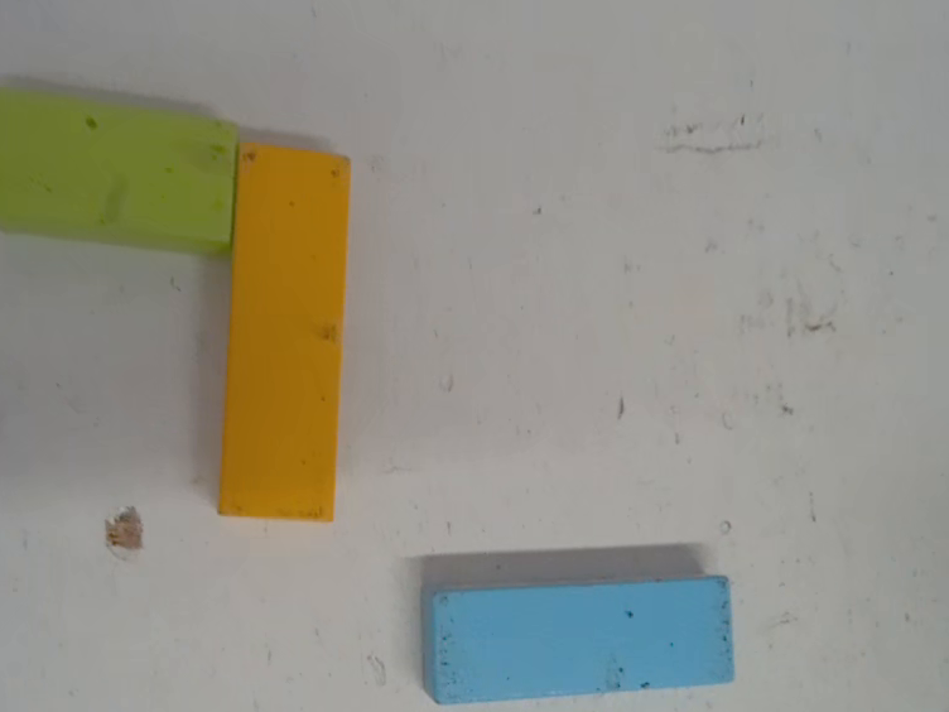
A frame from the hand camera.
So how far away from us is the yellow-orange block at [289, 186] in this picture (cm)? ~22.0 cm
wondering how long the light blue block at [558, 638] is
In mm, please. ~87 mm
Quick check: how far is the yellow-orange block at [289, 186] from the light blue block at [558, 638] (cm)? ~13.3 cm
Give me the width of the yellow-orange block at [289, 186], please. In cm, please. ~2.9 cm
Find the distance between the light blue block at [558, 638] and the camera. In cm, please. ~23.1 cm
